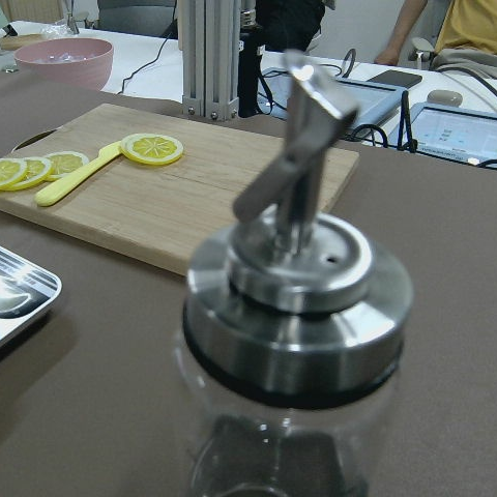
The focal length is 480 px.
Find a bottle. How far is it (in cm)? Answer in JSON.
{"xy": [288, 342], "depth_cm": 9.6}
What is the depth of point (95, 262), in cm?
38.3
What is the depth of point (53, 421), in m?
0.268
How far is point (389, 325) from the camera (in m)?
0.098
